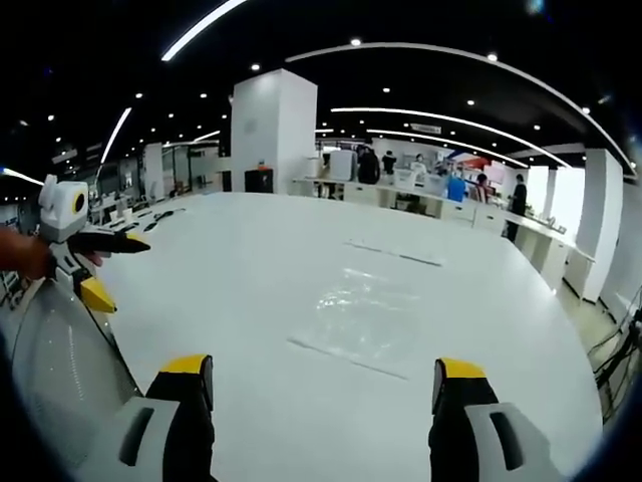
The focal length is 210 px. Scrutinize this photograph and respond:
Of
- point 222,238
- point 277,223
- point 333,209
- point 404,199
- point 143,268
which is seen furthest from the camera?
point 404,199

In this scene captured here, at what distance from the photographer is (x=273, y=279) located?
414mm

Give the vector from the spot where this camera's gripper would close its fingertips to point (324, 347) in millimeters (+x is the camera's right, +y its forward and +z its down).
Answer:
(-8, 137, 64)

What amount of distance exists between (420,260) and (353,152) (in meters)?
2.250

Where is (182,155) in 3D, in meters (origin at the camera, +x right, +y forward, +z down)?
(-4.140, 4.703, -3.061)

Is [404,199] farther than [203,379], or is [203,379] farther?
[404,199]

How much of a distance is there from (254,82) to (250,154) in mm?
1184

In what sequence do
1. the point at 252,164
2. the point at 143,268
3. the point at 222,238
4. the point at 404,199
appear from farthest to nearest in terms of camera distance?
the point at 404,199, the point at 252,164, the point at 222,238, the point at 143,268

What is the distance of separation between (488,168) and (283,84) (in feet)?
19.822

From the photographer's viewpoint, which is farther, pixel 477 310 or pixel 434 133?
pixel 434 133

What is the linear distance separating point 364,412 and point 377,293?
235mm

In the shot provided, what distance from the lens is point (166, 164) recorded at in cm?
433.4

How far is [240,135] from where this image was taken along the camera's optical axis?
8.670 feet

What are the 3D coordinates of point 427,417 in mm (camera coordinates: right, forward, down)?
(115, 160, 173)

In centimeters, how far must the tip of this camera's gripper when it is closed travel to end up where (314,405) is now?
11.7

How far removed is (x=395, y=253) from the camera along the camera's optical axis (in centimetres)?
55.7

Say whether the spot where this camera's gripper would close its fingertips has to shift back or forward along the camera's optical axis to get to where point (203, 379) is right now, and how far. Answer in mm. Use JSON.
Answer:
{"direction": "back", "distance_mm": 54}

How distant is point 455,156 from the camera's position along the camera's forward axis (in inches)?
195.69

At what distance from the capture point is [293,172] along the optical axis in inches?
113.79

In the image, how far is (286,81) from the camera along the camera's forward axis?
215.6 centimetres

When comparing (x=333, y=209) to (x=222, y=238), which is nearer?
(x=222, y=238)

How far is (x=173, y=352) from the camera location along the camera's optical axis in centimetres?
21.8

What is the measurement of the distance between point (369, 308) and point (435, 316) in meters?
0.120

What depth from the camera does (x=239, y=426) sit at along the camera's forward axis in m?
0.151

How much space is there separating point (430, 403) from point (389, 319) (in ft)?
0.515

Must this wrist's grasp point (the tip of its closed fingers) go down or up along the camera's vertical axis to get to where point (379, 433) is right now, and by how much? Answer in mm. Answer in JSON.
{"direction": "down", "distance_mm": 119}

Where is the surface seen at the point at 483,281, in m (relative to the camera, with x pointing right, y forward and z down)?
(0.413, 0.425, 0.059)
